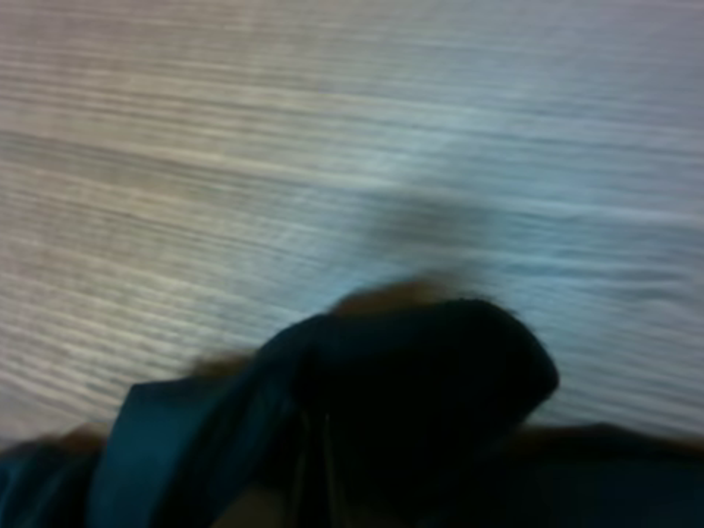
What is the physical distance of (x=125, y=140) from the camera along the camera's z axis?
0.517ft

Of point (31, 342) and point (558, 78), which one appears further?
point (31, 342)

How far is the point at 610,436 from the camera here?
13.2 centimetres

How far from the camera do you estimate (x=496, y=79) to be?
0.140 meters

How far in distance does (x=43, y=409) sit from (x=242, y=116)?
4.87 inches

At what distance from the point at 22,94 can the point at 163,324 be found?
0.102 m

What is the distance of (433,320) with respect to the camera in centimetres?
13.6

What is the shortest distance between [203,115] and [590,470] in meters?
0.154

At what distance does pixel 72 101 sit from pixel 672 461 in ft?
0.706

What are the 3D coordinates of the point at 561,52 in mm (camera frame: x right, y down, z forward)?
(58, -60, 138)

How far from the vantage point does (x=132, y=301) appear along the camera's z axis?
0.155 m

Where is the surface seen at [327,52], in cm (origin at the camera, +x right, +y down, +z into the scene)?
(-0.8, -6.6, 14.8)

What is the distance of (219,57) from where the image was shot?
6.04 inches

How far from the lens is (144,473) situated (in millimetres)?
143

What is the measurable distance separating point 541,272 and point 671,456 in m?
0.057

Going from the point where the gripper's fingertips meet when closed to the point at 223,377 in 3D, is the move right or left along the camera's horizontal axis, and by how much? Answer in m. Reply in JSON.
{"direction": "left", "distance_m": 0.033}

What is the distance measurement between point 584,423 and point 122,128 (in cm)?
17.0

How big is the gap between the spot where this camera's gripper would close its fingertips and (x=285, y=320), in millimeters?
56

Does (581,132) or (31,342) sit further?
(31,342)

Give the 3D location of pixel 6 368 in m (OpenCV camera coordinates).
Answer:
(-0.125, 0.038, 0.162)

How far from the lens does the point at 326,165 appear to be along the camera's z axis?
0.147 metres

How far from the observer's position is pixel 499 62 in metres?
0.140

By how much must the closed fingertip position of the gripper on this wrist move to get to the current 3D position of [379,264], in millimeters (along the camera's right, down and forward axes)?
(16, -34, 49)

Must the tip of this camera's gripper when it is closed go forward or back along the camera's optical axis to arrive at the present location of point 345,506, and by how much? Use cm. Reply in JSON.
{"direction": "back", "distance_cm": 3.7}

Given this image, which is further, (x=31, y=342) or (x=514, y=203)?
(x=31, y=342)
